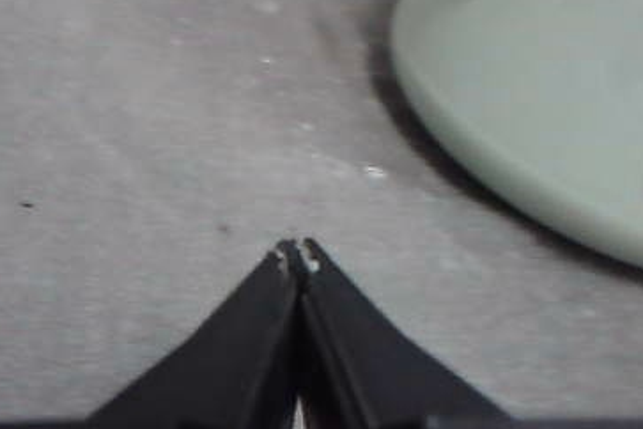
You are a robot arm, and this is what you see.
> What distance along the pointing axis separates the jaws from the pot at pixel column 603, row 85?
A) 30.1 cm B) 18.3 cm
B
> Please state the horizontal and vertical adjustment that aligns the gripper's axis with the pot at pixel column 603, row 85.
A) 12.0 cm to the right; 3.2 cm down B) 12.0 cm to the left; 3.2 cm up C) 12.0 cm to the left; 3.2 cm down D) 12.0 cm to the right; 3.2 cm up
A
